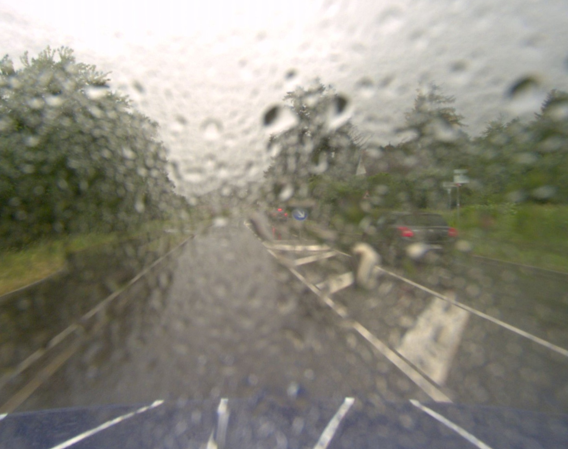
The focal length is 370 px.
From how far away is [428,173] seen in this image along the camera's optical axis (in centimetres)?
4434

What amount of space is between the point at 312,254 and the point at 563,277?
6833 mm

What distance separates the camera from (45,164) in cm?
1908

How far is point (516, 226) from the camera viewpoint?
1838cm

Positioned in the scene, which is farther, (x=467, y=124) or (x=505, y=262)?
(x=467, y=124)

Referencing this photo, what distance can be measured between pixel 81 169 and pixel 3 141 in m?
4.85

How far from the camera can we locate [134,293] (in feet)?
23.9

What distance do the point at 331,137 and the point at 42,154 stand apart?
4554 centimetres

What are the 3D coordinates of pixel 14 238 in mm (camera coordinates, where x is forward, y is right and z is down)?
(21291, -17333, 912)

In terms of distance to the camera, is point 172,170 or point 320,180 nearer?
point 320,180

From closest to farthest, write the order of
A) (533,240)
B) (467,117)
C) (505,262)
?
(505,262) → (533,240) → (467,117)

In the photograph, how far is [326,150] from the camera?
58.3m

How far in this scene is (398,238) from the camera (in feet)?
33.5

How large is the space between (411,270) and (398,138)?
60.6m

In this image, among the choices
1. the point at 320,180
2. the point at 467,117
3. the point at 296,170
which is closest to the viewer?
the point at 320,180

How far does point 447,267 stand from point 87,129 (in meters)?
21.1

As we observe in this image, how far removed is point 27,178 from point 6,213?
3.07m

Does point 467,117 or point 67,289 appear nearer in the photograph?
point 67,289

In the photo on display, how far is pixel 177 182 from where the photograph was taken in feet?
189

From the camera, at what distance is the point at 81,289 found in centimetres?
707

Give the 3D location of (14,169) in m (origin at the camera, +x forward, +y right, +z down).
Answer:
(17.65, -14.44, -2.95)

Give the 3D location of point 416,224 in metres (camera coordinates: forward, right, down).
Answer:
(10.00, 3.20, -0.02)

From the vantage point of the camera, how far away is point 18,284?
23.9 ft
